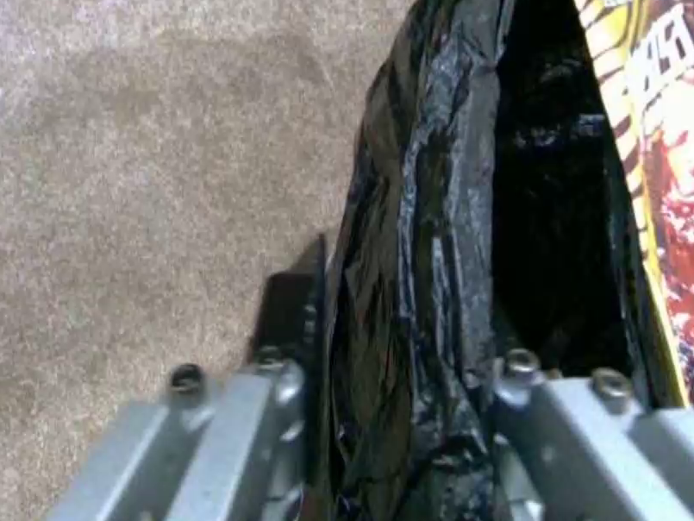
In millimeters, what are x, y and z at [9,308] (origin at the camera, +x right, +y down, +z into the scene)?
(-208, 22, 250)

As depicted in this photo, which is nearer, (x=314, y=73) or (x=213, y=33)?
(x=213, y=33)

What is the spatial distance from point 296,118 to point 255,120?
0.133 ft

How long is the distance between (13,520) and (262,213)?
0.726 feet

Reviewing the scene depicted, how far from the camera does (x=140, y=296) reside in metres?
0.290

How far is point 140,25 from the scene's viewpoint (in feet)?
1.113

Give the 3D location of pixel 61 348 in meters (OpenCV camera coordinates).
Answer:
(-0.181, 0.042, 0.258)

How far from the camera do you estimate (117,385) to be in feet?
0.884

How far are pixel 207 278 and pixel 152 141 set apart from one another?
91 mm

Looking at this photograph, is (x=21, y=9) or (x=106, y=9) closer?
(x=21, y=9)

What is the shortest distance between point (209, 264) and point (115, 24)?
0.162 m

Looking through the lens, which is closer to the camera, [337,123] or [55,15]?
[55,15]

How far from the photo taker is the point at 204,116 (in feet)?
1.141

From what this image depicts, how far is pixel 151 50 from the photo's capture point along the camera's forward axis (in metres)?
0.338

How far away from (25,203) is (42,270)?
3.6cm

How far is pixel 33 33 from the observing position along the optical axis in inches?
11.65

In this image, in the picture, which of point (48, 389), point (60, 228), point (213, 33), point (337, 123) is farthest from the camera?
point (337, 123)

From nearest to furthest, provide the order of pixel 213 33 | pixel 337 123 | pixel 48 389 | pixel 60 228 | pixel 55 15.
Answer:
pixel 48 389 → pixel 60 228 → pixel 55 15 → pixel 213 33 → pixel 337 123

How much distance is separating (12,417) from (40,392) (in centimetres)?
1.7

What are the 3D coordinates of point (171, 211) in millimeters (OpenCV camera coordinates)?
(-133, -28, 314)

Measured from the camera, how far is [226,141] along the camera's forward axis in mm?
352

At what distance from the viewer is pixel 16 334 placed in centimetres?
24.9

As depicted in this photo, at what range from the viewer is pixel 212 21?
0.375 m
